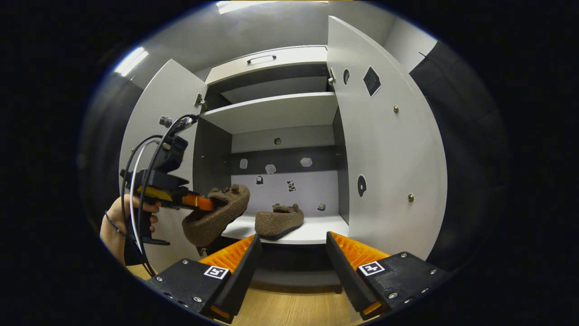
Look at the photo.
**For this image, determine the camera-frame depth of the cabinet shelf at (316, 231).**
39.5 cm

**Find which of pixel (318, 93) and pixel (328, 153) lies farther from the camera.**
pixel (328, 153)

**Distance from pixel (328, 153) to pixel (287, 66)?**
44.2 cm

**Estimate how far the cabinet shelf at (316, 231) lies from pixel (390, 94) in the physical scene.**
42.2 cm

